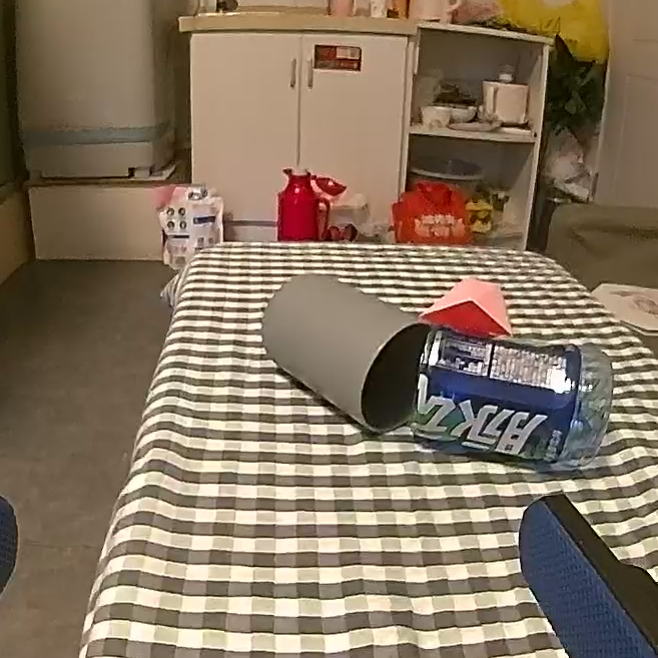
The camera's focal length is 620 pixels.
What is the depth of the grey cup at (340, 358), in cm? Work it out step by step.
Physical size ≈ 6.8 cm
Endpoints: (320, 399), (372, 296)
Apparent size = √((372 - 320)² + (399 - 296)²) = 115 px
Distance from the camera = focal length × physical size / apparent size = 620 × 6.8 / 115 = 36.7 cm
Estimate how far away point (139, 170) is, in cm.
191.8
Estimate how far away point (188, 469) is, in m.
0.328
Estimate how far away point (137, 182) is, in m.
1.923
